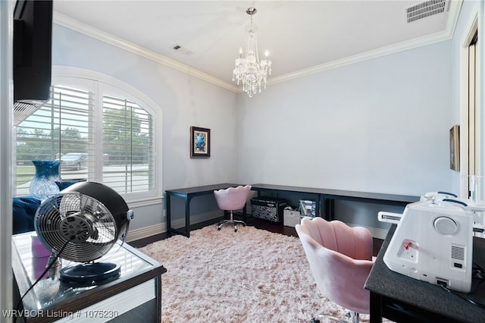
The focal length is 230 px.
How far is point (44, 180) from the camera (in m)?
1.379
